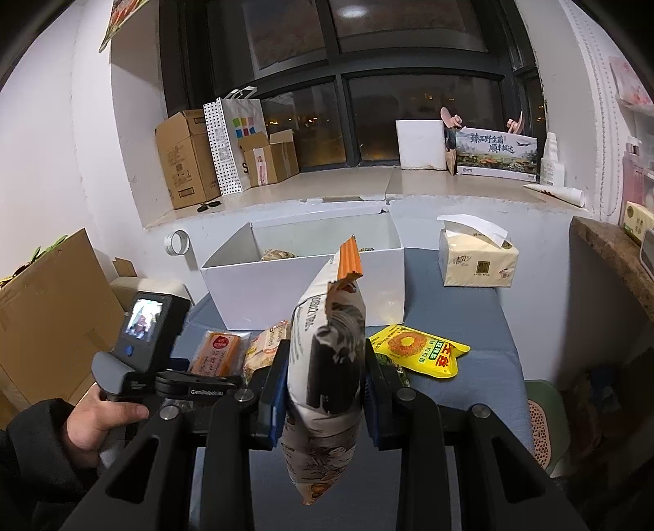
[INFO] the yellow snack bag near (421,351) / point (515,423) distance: 14.8 cm.
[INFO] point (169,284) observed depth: 87.7 cm.
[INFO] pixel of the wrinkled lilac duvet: No wrinkled lilac duvet visible.
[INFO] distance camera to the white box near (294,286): 33.1 cm.
